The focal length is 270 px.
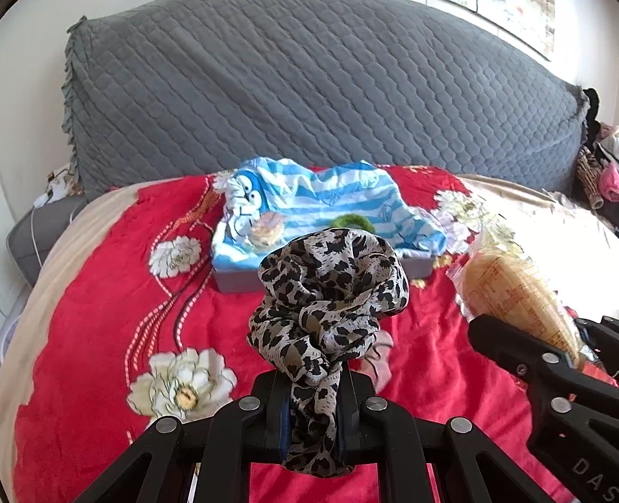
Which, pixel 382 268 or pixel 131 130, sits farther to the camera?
pixel 131 130

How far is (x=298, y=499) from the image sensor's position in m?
0.154

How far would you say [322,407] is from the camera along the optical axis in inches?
2.94

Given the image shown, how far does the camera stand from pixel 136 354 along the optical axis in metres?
0.255

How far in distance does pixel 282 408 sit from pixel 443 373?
242mm

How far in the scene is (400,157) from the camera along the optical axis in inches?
29.94

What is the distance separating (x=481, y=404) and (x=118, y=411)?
381 millimetres

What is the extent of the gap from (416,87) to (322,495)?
90.3 cm

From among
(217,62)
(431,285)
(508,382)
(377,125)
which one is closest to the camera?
(508,382)

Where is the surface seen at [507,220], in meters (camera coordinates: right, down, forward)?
(0.408, -0.076, 0.459)

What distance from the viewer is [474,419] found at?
198 mm

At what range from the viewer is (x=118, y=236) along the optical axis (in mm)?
415

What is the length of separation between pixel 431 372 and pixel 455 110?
811mm

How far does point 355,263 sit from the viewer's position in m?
0.105

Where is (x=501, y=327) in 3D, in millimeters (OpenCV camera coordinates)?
(84, 31, 95)

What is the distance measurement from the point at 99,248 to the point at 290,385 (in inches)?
18.28

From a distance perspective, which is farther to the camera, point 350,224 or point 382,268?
point 350,224

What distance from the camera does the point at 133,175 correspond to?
64.7 cm

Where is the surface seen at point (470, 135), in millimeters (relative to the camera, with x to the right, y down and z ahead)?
(527, -404, 743)

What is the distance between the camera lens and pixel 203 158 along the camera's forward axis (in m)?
0.677

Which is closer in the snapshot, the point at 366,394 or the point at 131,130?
the point at 366,394

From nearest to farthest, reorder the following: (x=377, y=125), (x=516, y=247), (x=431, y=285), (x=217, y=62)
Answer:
(x=431, y=285) < (x=516, y=247) < (x=217, y=62) < (x=377, y=125)

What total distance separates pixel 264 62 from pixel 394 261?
2.316 ft
